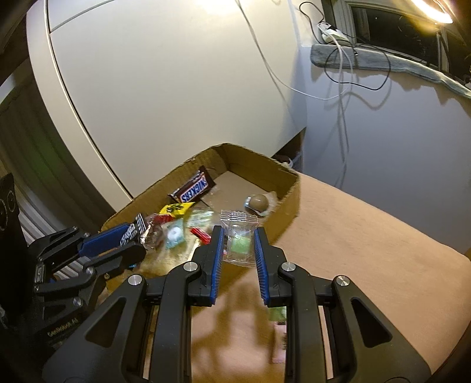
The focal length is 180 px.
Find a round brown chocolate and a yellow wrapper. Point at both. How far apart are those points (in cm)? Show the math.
Round brown chocolate: pixel (259, 202), depth ≈ 24.5 cm
Yellow wrapper: pixel (175, 210), depth ≈ 23.1 cm
Difference across the image ≈ 11.2 cm
Depth difference = 24.5 - 23.1 = 1.4 cm
Straight-line distance = sqrt(difference across the image^2 + depth difference^2) = sqrt(11.2^2 + 1.4^2) = 11.3 cm
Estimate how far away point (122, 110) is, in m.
0.23
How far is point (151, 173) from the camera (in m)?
0.31
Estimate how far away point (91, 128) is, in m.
0.20
